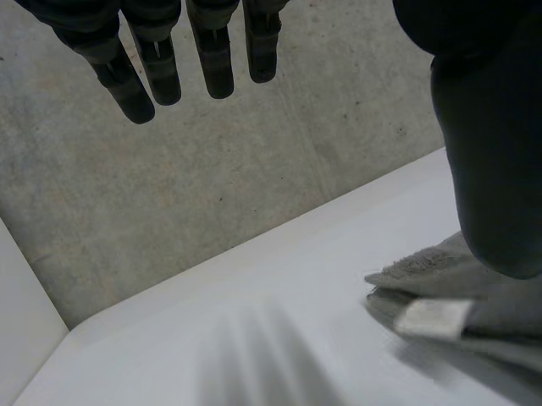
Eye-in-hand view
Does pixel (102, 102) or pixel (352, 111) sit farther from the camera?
pixel (352, 111)
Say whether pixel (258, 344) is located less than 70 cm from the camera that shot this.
yes
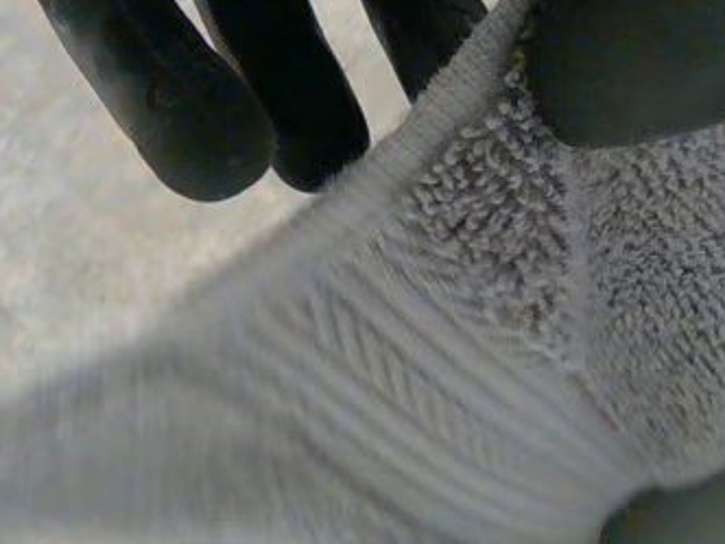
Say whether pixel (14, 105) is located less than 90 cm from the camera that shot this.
yes
